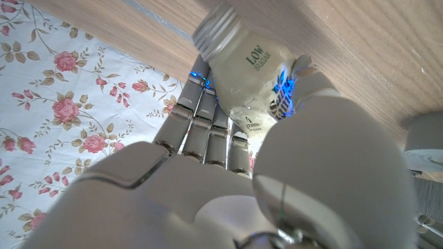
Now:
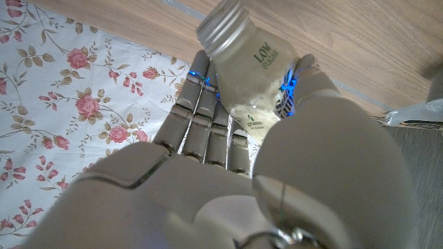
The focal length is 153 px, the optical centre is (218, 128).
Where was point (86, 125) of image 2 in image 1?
[60, 130]
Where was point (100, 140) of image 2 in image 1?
[72, 148]
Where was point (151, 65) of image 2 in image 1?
[143, 78]
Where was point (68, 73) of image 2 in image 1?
[51, 74]
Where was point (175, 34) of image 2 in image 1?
[168, 53]
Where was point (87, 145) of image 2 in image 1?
[56, 152]
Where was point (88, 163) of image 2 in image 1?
[52, 172]
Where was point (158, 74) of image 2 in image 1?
[149, 88]
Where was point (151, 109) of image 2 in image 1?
[135, 122]
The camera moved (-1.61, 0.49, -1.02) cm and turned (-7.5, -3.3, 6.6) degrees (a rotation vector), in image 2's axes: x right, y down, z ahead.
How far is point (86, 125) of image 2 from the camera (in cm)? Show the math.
Same point in image 1: (60, 130)
Lens distortion: small
With the camera's turn undone = (60, 130) rotated by (7.5, 3.3, -6.6) degrees = (77, 127)
Parallax in x = 77 - 86 = -9 px, too small to triangulate
Depth by eye ≈ 43.9 cm
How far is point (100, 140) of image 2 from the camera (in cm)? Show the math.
Same point in image 1: (72, 148)
Lens distortion: small
With the camera's turn undone = (72, 148) rotated by (7.5, 3.3, -6.6) degrees = (92, 142)
Parallax in x = 92 - 100 = -8 px, too small to triangulate
Depth by eye ≈ 45.6 cm
